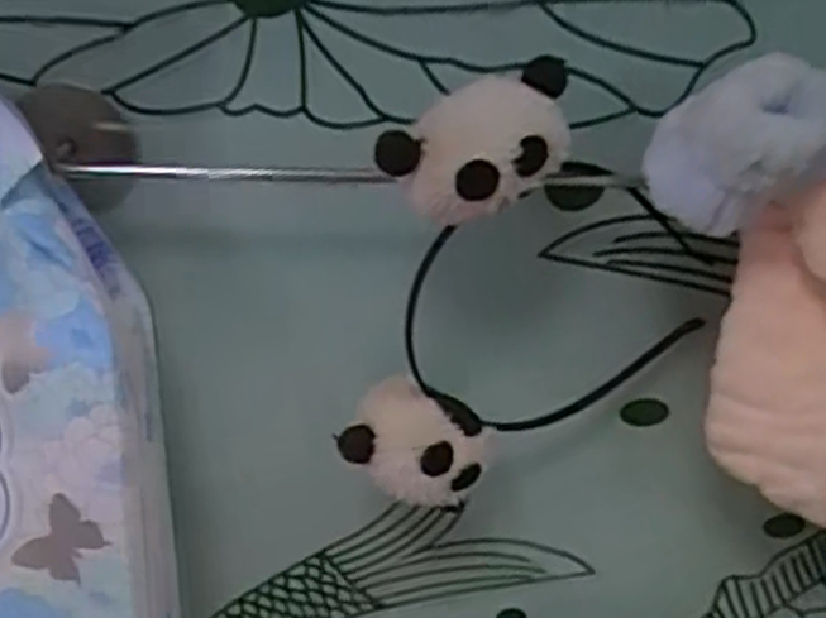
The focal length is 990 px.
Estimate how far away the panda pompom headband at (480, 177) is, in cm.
38.8
